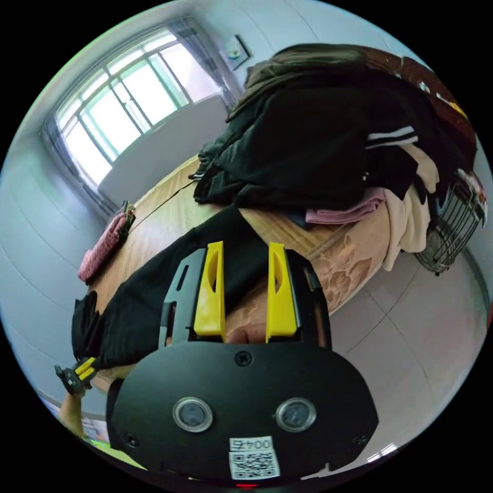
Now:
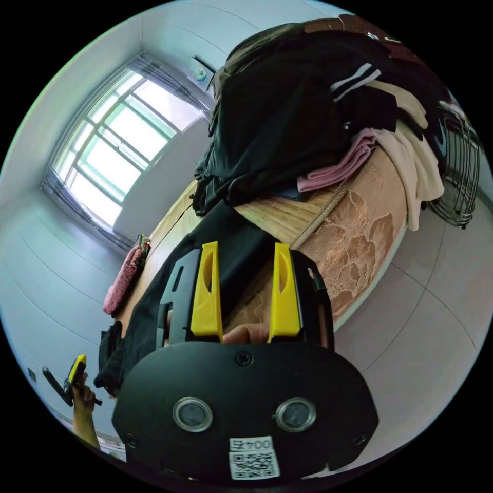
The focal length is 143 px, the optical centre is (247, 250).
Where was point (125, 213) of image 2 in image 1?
[114, 173]
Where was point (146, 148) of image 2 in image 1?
[152, 111]
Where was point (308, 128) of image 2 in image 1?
[335, 173]
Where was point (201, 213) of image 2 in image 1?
[201, 201]
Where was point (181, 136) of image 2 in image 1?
[191, 107]
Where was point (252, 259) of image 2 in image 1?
[256, 273]
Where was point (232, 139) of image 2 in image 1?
[260, 150]
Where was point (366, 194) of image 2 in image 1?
[358, 240]
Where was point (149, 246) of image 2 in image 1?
[134, 216]
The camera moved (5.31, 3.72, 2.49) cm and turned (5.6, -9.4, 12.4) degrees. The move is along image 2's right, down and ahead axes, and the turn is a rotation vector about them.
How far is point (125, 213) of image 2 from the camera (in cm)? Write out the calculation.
Match in image 1: (114, 173)
Lens distortion: too large to triangulate
Depth ≈ 172.6 cm
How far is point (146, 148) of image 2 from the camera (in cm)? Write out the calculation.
Match in image 1: (152, 111)
Lens distortion: too large to triangulate
Depth ≈ 150.6 cm
